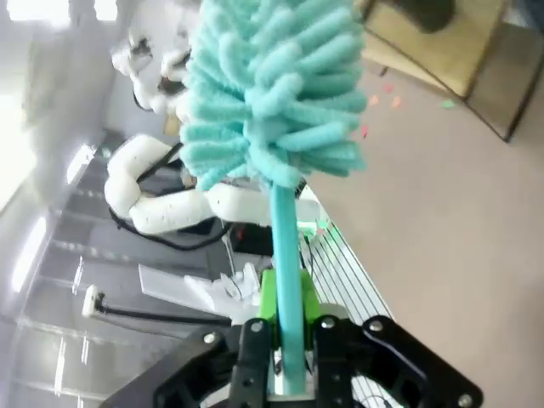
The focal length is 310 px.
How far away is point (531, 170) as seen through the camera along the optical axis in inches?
12.92

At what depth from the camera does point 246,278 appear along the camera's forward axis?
1.303 meters

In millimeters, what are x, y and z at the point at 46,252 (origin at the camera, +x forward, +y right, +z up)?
(2878, -2651, -487)

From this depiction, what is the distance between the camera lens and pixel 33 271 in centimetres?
255.8

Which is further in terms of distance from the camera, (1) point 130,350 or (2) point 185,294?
(1) point 130,350

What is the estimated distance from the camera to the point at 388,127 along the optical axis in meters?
0.628

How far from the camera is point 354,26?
0.098m

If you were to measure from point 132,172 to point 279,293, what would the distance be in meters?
0.910

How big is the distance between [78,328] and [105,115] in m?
4.249

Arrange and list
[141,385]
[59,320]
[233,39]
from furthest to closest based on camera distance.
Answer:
[59,320] → [233,39] → [141,385]

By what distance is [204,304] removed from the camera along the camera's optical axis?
100.3cm

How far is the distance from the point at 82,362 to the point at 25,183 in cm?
178.2

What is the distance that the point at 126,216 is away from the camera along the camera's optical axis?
0.864 metres

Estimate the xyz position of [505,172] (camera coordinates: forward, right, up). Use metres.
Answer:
(0.371, 0.357, 0.058)

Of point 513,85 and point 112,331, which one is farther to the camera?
point 112,331

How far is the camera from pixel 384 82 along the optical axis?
65.5cm

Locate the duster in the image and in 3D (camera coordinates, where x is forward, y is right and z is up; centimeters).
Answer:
(272, 93), at (9.9, 0.0, 4.0)

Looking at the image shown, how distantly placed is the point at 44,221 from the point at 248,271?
3.171 m
